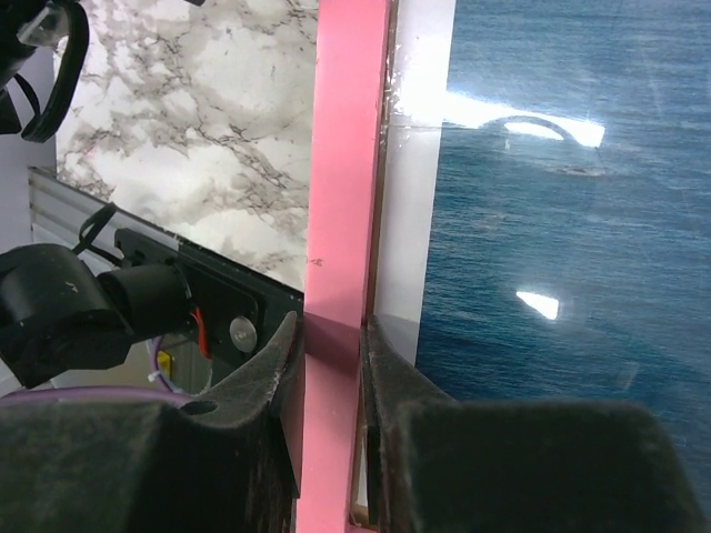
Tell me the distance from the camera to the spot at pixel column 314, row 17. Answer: about 27.5 cm
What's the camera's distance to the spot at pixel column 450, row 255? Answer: about 13.8 cm
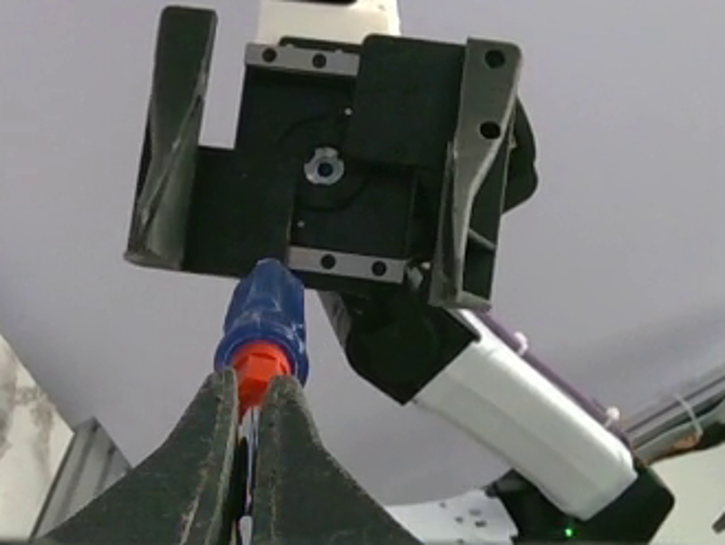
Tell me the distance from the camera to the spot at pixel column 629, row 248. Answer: about 84.6 cm
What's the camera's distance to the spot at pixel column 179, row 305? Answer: about 80.4 cm
